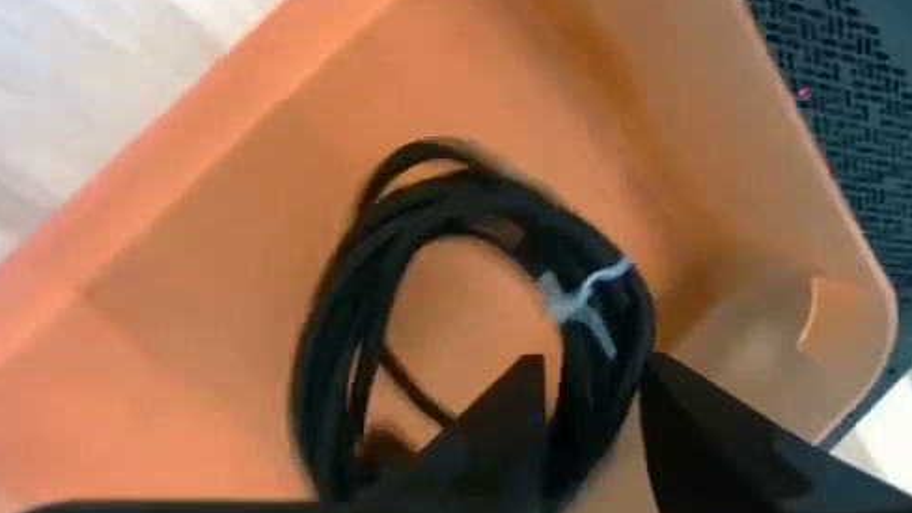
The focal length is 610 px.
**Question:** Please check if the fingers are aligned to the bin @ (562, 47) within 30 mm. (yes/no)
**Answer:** No

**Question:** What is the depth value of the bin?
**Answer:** Roughly 140 mm

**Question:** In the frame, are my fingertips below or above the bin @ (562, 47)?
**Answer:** Below

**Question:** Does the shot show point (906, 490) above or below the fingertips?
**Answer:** Below

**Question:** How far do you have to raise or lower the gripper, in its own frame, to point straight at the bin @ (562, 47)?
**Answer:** Up: 55 mm

